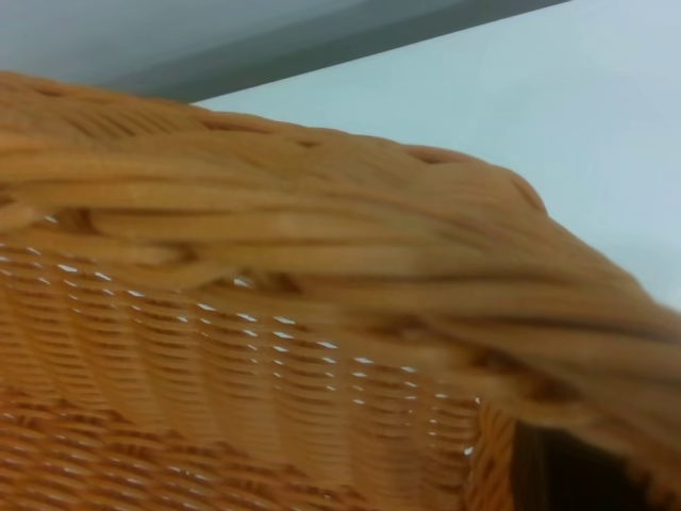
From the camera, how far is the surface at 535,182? ~50.5 cm
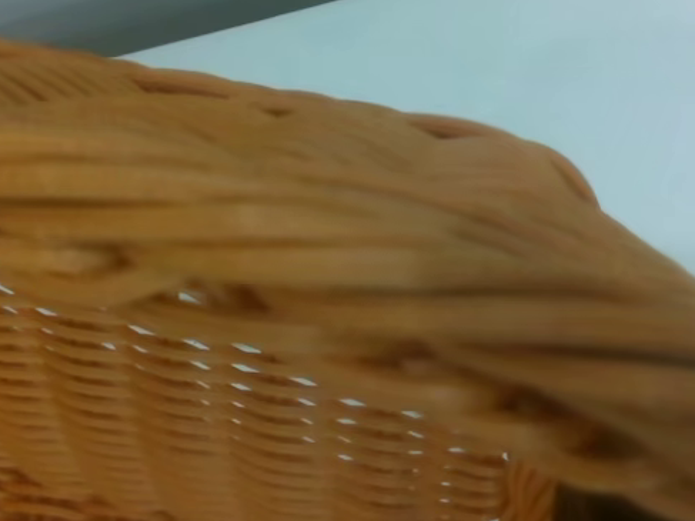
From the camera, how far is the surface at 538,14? ~52.7 cm
